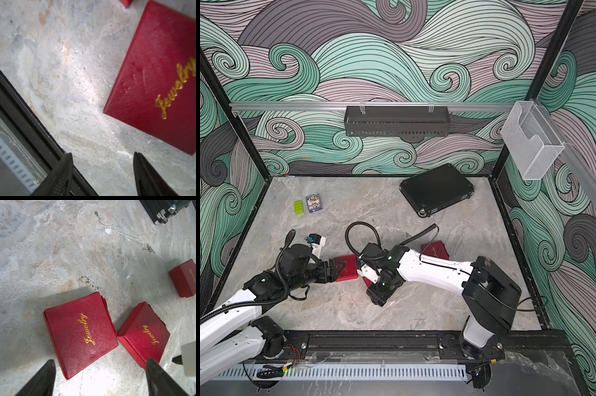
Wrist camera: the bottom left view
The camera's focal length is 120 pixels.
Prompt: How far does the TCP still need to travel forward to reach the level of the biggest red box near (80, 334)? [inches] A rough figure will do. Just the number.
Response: 2

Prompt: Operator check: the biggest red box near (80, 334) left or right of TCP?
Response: left

